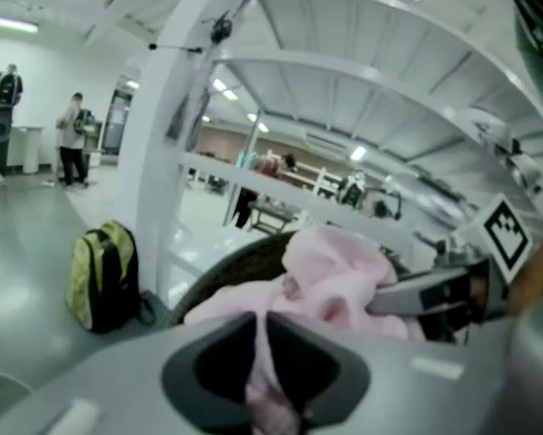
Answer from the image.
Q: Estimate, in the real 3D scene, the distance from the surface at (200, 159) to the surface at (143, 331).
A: Roughly 0.749 m.
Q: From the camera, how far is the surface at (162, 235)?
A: Roughly 0.649 m.
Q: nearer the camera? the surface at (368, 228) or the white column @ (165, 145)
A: The surface at (368, 228).
